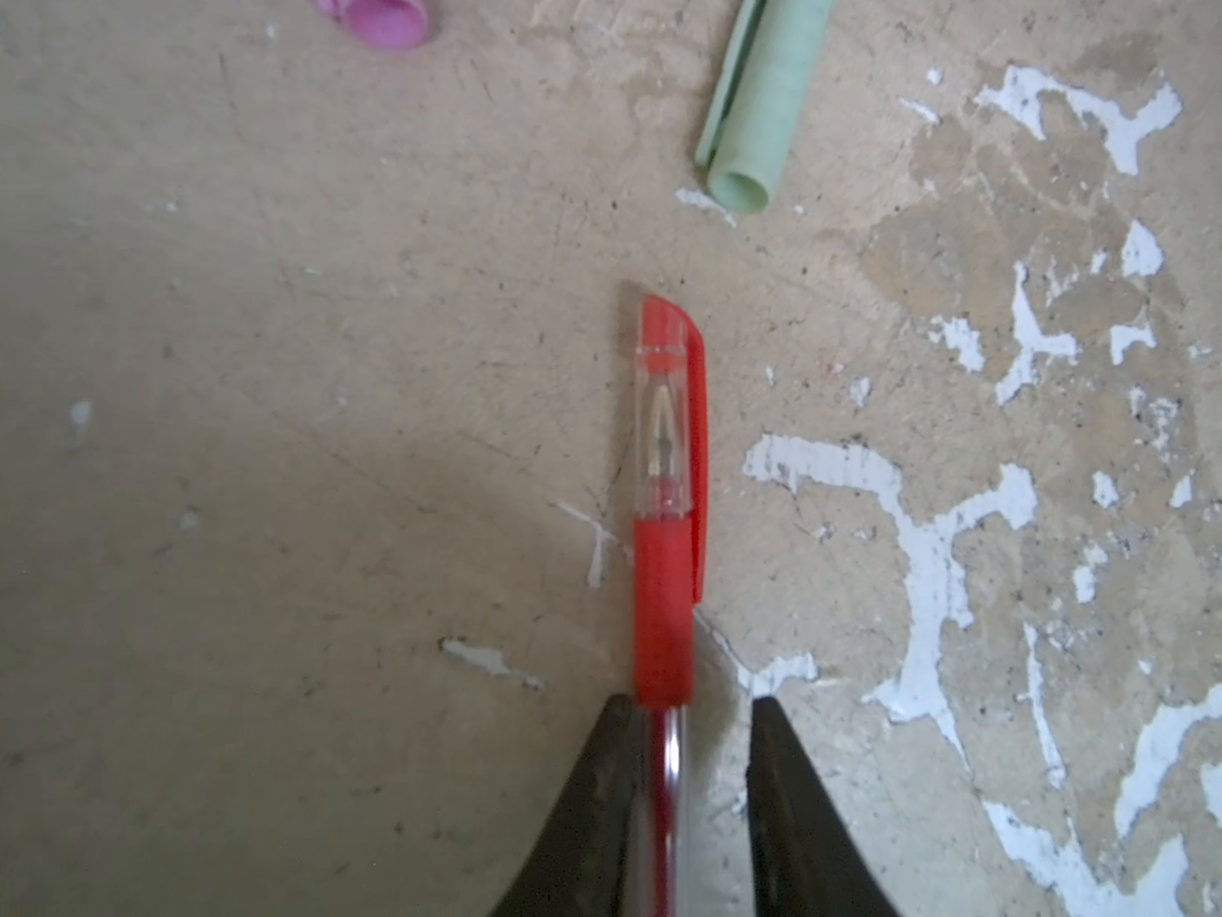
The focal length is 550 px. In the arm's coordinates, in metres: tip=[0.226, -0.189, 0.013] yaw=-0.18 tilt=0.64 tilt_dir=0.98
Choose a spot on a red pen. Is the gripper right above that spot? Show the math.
Red pen: pixel (671, 356)
Spot straight below the gripper: (686, 723)
Error right in the picture ≈ -0.003 m
Error up in the picture ≈ 0.061 m
Picture right, in the arm's axes = (cos(yaw), sin(yaw)) = (cos(-0.18), sin(-0.18)) = (0.984, -0.179)
Picture up, in the arm's axes = (-sin(yaw), cos(yaw)) = (0.179, 0.984)
Move = error right × picture right + error up × picture up = -0.003 × (0.984, -0.179) + 0.061 × (0.179, 0.984) = (0.008, 0.061) m
Goal = tip + move = (0.226, -0.189) + (0.008, 0.061) = (0.234, -0.128) m
Length of the move = √(0.008² + 0.061²) = 0.062 m
Lined up (within 0.02 m)? 0.062 ≥ 0.02, so no
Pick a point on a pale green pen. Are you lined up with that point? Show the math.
Pale green pen: pixel (785, 12)
Spot straight below the gripper: (686, 723)
Error right in the picture ≈ 0.017 m
Error up in the picture ≈ 0.124 m
Picture right, in the arm's axes = (cos(yaw), sin(yaw)) = (cos(-0.18), sin(-0.18)) = (0.984, -0.179)
Picture up, in the arm's axes = (-sin(yaw), cos(yaw)) = (0.179, 0.984)
Move = error right × picture right + error up × picture up = 0.017 × (0.984, -0.179) + 0.124 × (0.179, 0.984) = (0.039, 0.119) m
Goal = tip + move = (0.226, -0.189) + (0.039, 0.119) = (0.265, -0.070) m
Length of the move = √(0.039² + 0.119²) = 0.125 m
Lined up (within 0.02 m)? 0.125 ≥ 0.02, so no
